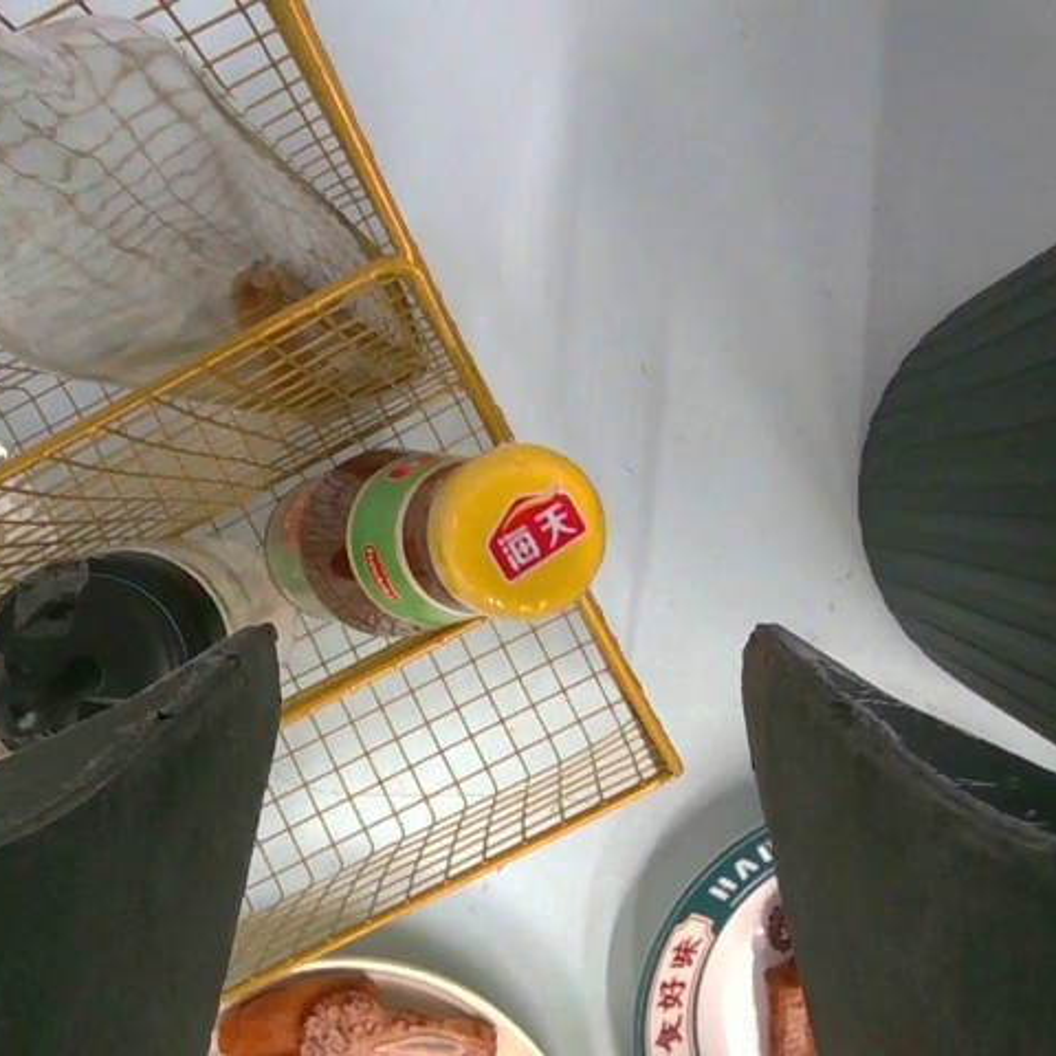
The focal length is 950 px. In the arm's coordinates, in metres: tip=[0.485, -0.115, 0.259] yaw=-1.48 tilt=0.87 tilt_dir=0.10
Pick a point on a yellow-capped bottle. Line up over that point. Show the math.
Yellow-capped bottle: at (421, 540)
Where the gripper would land: (514, 631)
Offset right in the image: about -0.019 m
Offset up in the image: about 0.017 m
Image right, in the arm's axes = (cos(yaw), sin(yaw)) = (cos(-1.48), sin(-1.48)) = (0.091, -0.996)
Image up, in the arm's axes = (-sin(yaw), cos(yaw)) = (0.996, 0.091)
Move = offset right * image right + offset up * image up = -0.019 * (0.091, -0.996) + 0.017 * (0.996, 0.091) = (0.015, 0.020) m
Target = tip + move = (0.485, -0.115) + (0.015, 0.020) = (0.500, -0.095) m
Length of the move = sqrt(0.015^2 + 0.020^2) = 0.025 m
Lined up already (within 0.02 m)? 0.025 >= 0.02, so no
